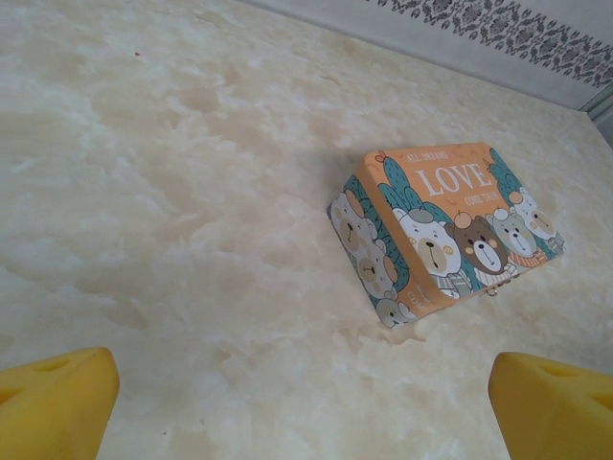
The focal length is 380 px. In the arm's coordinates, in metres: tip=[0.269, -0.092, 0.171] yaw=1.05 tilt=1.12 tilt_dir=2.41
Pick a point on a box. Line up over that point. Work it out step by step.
Box: pixel (437, 224)
Spot straight below the gripper: (193, 442)
Error right in the image: about 0.142 m
Error up in the image: about 0.142 m
Image right, in the arm's axes = (cos(yaw), sin(yaw)) = (cos(1.05), sin(1.05)) = (0.498, 0.867)
Image up, in the arm's axes = (-sin(yaw), cos(yaw)) = (-0.867, 0.498)
Move = error right * image right + error up * image up = 0.142 * (0.498, 0.867) + 0.142 * (-0.867, 0.498) = (-0.052, 0.194) m
Target = tip + move = (0.269, -0.092) + (-0.052, 0.194) = (0.217, 0.102) m
Length of the move = sqrt((-0.052)^2 + 0.194^2) = 0.201 m
Lined up to begin with (within 0.02 m)? 0.201 >= 0.02, so no
